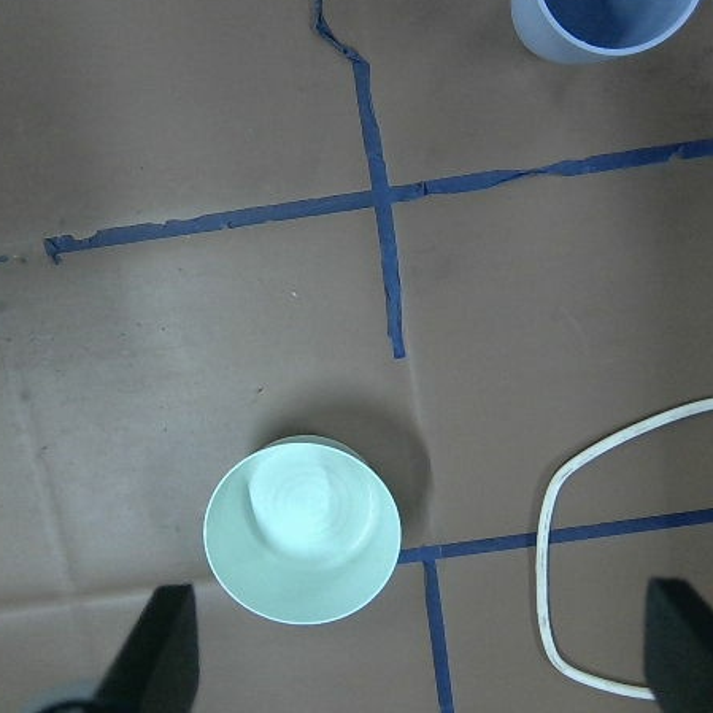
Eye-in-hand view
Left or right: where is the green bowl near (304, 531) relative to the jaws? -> left
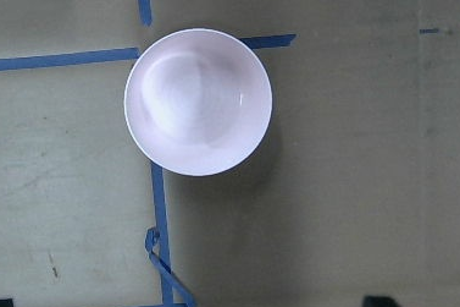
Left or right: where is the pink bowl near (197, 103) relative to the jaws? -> right
